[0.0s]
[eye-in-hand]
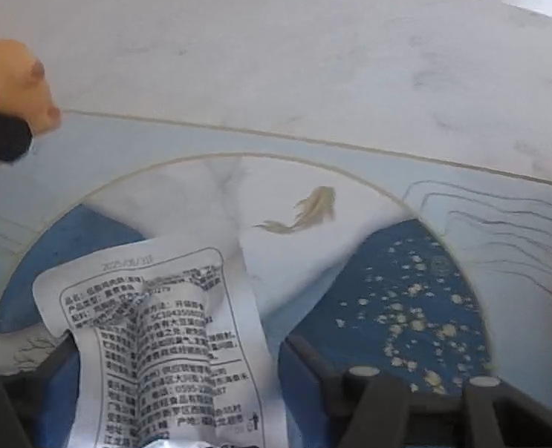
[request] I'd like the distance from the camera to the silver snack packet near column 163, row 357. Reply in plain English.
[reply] The silver snack packet near column 163, row 357 appears at a camera distance of 0.136 metres.
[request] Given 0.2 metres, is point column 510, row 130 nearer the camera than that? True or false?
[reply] false
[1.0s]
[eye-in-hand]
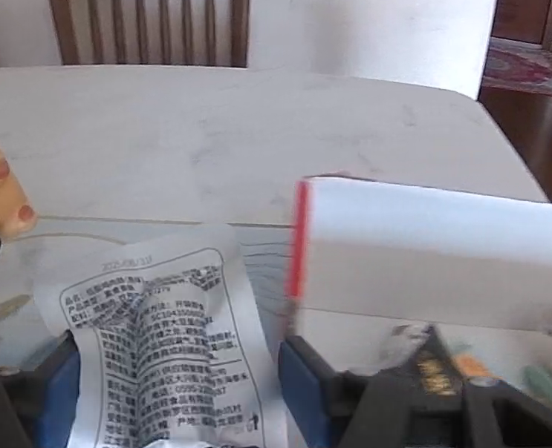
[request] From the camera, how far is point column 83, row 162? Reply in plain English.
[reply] From where the picture was taken, point column 83, row 162 is about 0.503 metres away.
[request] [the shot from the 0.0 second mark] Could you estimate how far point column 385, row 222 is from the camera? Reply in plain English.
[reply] The z-distance from the camera to point column 385, row 222 is 0.308 metres.
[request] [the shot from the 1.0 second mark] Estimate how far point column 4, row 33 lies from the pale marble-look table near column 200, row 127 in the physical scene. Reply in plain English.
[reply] From the pale marble-look table near column 200, row 127 to point column 4, row 33 it is 1.002 metres.
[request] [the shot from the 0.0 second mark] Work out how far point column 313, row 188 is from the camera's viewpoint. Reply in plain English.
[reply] The scene depth at point column 313, row 188 is 0.322 metres.
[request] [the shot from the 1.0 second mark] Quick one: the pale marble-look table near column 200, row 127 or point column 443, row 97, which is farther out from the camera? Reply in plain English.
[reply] Of point column 443, row 97 and the pale marble-look table near column 200, row 127, the more remote from the camera is point column 443, row 97.
